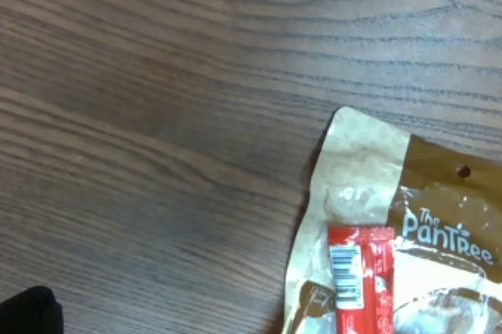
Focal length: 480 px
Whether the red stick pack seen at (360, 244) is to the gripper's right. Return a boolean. True
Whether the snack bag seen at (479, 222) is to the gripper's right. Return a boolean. True
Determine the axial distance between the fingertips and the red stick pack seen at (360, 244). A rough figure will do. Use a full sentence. The forward offset of the red stick pack seen at (360, 244) from the gripper's fingertips along the gripper's axis is 13 cm.
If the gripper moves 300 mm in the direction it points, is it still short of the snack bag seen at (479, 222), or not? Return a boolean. False
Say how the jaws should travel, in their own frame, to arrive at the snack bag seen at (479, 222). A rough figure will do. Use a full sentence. Measured from the fingertips in the gripper's own frame, the snack bag seen at (479, 222) lies 9 cm right, 8 cm down and 14 cm forward.
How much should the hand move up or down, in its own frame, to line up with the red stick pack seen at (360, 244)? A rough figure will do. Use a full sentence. For the arm to point straight at the red stick pack seen at (360, 244), its up/down shift in the end effector's frame is 8 cm down.
